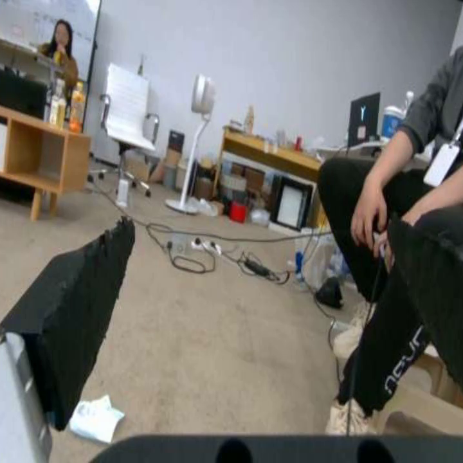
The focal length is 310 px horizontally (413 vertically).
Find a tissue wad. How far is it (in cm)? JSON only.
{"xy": [95, 418], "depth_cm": 69.8}
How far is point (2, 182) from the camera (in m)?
2.040
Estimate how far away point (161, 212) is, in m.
2.817
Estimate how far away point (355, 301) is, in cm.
213.0
